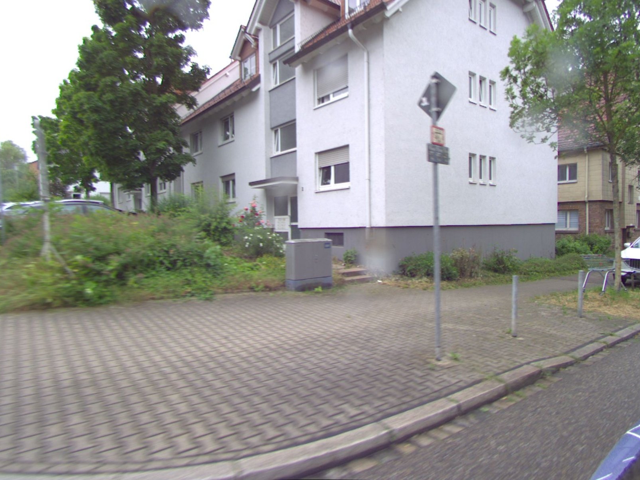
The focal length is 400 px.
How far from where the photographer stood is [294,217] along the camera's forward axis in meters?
15.1

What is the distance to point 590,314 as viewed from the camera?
24.7 ft

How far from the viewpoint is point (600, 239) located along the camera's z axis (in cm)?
2082

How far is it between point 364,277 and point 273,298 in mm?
3538

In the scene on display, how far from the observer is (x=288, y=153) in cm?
1501

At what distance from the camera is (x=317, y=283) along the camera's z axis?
29.6 ft

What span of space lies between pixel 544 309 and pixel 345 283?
4369 millimetres

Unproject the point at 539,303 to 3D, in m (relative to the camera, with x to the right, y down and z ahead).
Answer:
(4.69, 1.30, 8.50)

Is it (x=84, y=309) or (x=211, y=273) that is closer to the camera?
(x=84, y=309)

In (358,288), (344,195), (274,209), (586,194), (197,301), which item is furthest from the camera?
(586,194)

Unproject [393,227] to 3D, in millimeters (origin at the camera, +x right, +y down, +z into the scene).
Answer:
(2081, -346, 11220)

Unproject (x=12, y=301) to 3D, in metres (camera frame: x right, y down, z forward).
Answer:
(-4.55, 0.88, 5.89)

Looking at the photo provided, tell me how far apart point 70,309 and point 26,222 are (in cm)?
476

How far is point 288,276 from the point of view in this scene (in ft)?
28.9

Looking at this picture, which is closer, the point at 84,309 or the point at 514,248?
the point at 84,309

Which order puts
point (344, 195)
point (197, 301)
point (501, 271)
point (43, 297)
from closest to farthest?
1. point (43, 297)
2. point (197, 301)
3. point (344, 195)
4. point (501, 271)

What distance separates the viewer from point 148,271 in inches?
312

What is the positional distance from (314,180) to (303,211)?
1.20 meters

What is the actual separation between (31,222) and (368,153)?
8604mm

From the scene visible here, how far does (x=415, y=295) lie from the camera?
353 inches

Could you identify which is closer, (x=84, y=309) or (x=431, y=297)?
(x=84, y=309)

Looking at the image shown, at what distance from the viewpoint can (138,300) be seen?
6.93m

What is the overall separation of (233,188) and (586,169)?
19.6m
